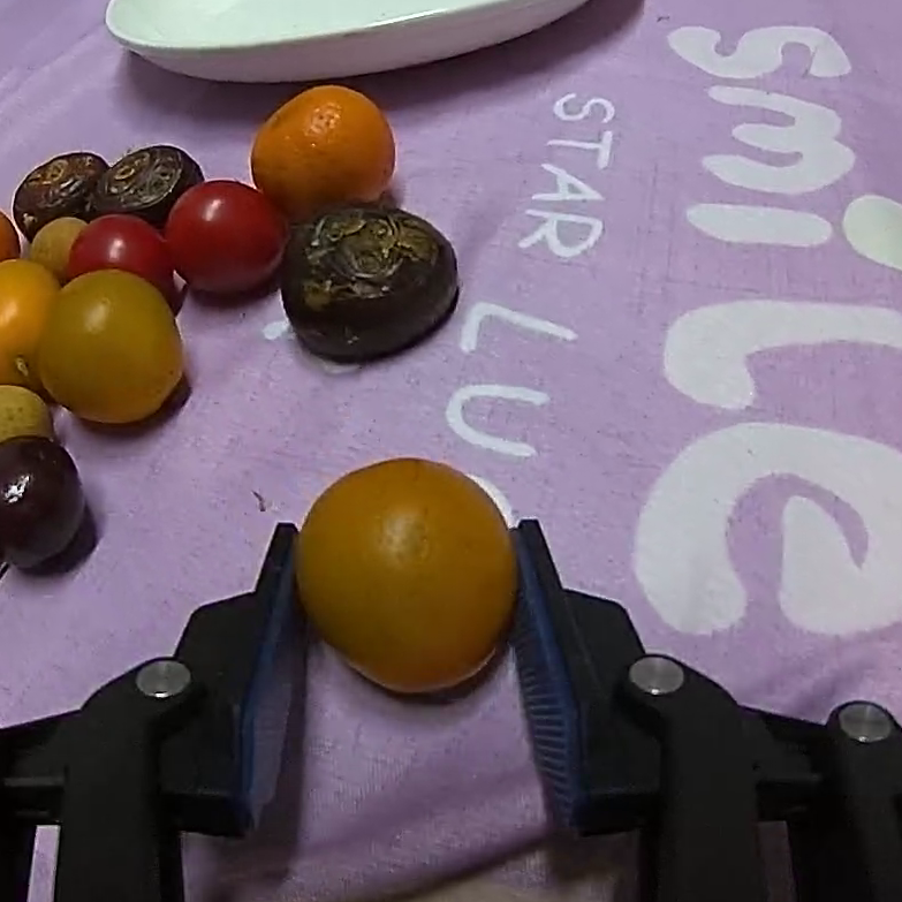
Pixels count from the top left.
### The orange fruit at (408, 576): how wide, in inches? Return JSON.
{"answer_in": 1.3}

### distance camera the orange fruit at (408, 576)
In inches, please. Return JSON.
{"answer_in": 3.8}

